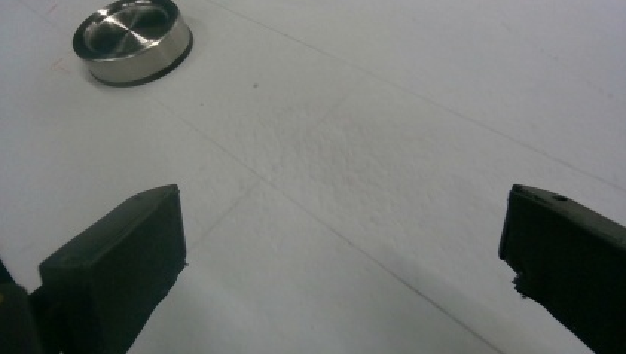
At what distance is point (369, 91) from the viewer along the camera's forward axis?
0.19 metres

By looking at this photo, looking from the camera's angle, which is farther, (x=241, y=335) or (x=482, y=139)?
(x=482, y=139)

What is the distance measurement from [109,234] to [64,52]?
9.66 inches

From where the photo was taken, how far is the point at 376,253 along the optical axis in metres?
0.14

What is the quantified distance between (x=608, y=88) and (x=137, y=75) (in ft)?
0.90

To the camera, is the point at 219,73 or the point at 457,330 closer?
the point at 457,330

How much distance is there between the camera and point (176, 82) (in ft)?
0.68

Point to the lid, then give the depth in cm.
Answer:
(133, 40), 20.6 cm

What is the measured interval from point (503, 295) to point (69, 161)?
226 millimetres

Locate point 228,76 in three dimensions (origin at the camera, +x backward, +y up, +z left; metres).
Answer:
(-0.206, 0.064, 0.054)

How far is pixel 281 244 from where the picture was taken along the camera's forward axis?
14.5cm

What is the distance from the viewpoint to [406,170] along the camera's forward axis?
6.28 inches

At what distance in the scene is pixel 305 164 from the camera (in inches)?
6.53

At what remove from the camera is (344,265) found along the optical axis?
0.14m

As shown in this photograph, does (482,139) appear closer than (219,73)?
Yes

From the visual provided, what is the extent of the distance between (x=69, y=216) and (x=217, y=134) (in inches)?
3.34

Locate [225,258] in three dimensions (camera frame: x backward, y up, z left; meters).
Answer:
(-0.144, -0.036, 0.039)

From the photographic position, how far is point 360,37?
0.706 ft
